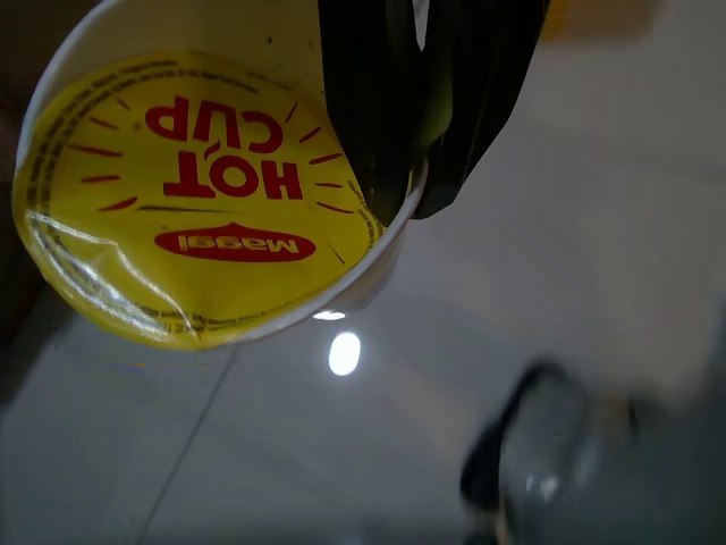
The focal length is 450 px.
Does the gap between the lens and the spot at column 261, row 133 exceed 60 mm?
yes
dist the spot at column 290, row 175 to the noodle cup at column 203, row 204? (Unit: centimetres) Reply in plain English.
The noodle cup at column 203, row 204 lies at a distance from the spot at column 290, row 175 of about 2.7 cm.
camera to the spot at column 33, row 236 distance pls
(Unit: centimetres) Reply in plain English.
The estimated depth of the spot at column 33, row 236 from the camera is 8.7 cm.
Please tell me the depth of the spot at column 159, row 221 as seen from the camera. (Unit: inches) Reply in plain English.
In this image, the depth of the spot at column 159, row 221 is roughly 3.9 in.
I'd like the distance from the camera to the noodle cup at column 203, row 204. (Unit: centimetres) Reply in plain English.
The noodle cup at column 203, row 204 lies at roughly 11.0 cm from the camera.
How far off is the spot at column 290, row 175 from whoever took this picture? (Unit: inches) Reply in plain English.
Looking through the camera, the spot at column 290, row 175 is about 4.9 in away.
